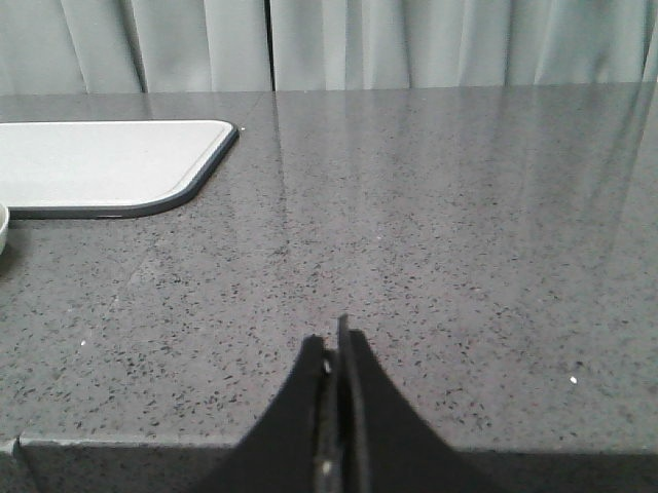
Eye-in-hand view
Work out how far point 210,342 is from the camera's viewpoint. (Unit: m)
0.246 metres
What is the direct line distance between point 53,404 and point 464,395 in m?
0.172 metres
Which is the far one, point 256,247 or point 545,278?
Point 256,247
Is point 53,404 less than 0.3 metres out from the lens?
Yes
